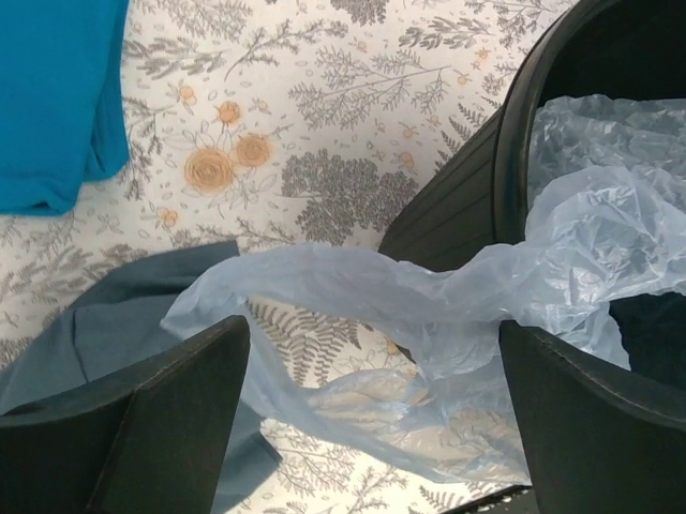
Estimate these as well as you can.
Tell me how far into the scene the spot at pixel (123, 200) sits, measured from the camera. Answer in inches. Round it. 15 inches
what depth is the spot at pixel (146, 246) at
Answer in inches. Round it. 15 inches
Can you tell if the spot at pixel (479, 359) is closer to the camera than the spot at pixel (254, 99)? yes
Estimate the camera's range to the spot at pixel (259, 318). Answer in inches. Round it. 15 inches
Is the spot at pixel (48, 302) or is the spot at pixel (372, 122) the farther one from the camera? the spot at pixel (372, 122)
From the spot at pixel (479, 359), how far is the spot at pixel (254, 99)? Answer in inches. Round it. 14 inches
